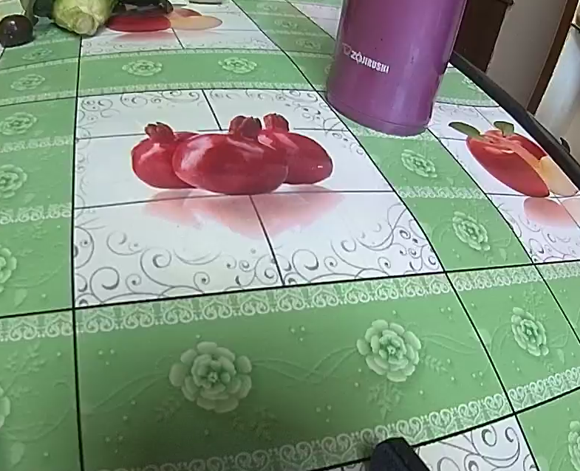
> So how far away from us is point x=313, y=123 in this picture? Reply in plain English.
Point x=313, y=123 appears at a camera distance of 23.0 cm.
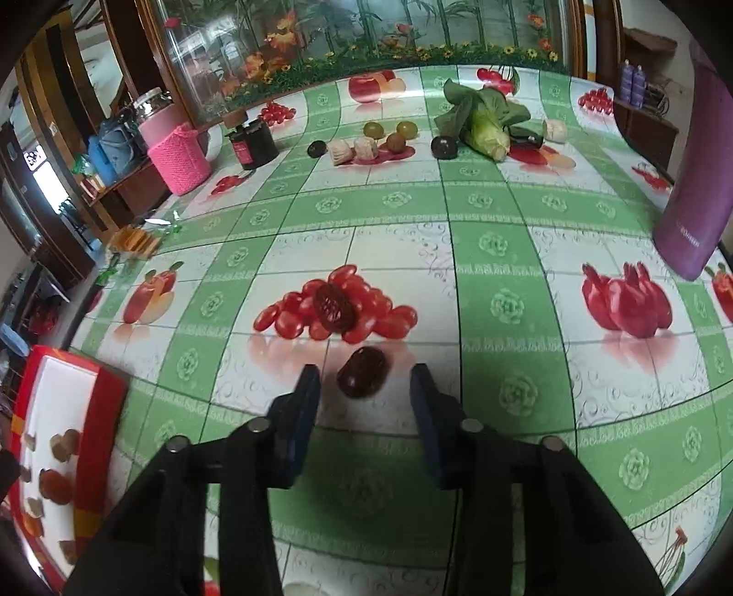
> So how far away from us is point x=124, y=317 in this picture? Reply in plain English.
Point x=124, y=317 appears at a camera distance of 20.8 cm.
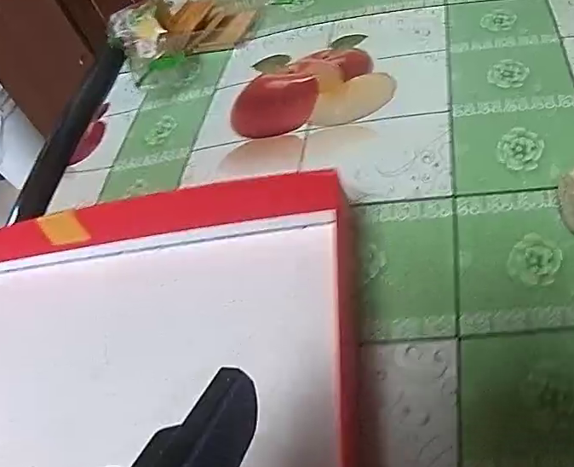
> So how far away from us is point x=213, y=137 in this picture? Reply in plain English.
Point x=213, y=137 appears at a camera distance of 27.5 cm.
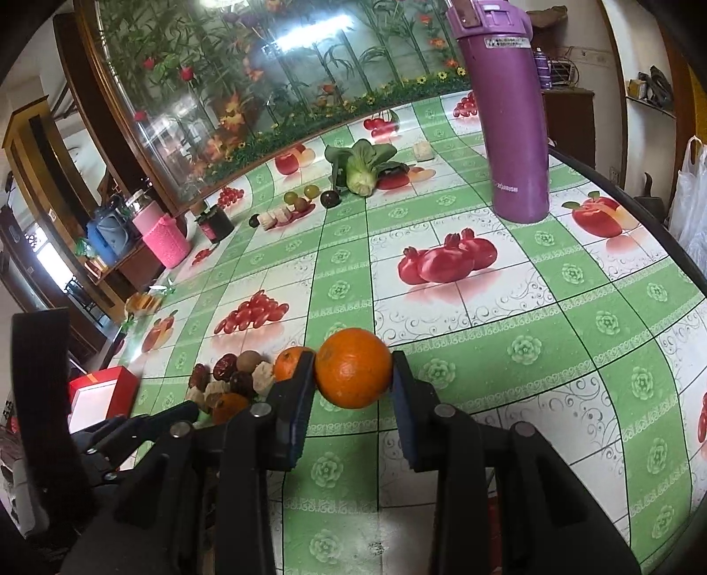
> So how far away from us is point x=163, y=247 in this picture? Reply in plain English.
Point x=163, y=247 appears at a camera distance of 46.7 cm.
